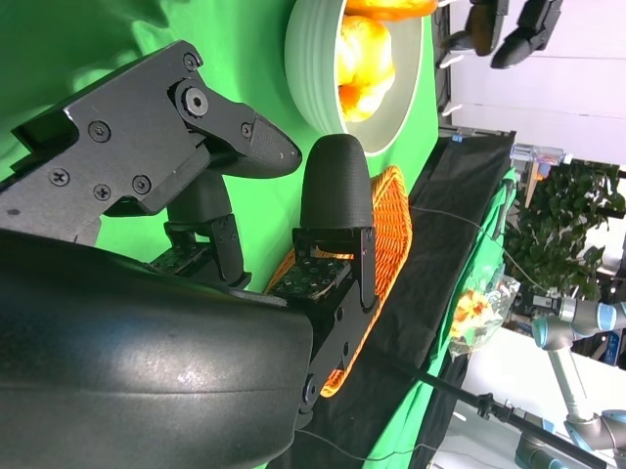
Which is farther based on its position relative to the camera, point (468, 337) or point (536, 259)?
point (536, 259)

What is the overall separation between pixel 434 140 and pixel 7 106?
0.773m

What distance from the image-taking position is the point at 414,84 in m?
0.489

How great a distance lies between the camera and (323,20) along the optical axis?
0.325m

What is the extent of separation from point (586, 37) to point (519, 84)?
0.440 metres

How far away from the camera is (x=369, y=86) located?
0.427m

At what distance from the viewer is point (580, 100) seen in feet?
7.098

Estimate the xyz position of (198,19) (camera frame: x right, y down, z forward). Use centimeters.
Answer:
(-9.6, -17.0, 29.7)

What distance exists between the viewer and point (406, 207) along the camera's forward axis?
0.555 metres

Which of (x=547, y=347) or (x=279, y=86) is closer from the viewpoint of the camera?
(x=279, y=86)

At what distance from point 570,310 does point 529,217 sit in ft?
10.506

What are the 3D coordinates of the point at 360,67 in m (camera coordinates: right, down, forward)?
(0.045, -0.179, 0.408)

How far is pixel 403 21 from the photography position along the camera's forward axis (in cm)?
46.5

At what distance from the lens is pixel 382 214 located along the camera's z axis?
0.580m

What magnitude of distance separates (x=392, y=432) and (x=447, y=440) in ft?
2.632

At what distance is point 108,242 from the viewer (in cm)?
28.2

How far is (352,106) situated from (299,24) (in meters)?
0.114

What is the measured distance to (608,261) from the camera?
158.55 inches

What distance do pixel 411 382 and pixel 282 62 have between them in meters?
0.791

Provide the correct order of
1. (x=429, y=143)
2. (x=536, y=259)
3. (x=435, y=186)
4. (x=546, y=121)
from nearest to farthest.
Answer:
(x=429, y=143) < (x=435, y=186) < (x=546, y=121) < (x=536, y=259)

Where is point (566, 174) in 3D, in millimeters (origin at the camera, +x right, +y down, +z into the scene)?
(2580, -619, 3919)

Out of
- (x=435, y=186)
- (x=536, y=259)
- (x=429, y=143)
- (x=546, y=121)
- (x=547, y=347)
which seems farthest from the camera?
(x=536, y=259)

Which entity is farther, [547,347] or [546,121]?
[546,121]
